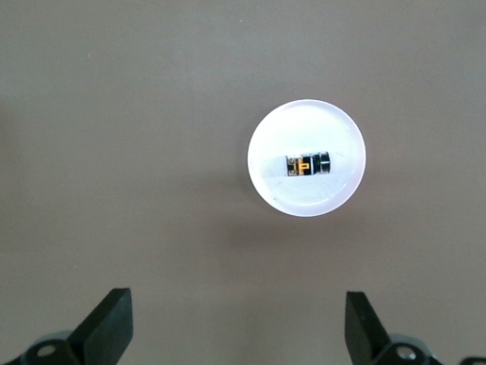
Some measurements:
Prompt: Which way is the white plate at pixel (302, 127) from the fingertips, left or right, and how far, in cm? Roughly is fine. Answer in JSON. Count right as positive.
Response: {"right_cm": 7}

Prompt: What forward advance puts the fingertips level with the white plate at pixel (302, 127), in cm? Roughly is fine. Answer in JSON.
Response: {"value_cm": 43}

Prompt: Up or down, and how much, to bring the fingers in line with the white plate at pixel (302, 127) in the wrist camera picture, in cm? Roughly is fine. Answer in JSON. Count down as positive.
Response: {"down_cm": -7}

